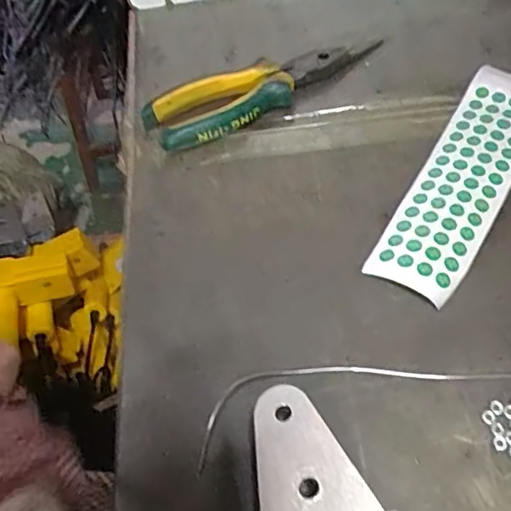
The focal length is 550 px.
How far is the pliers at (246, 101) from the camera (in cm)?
42.8
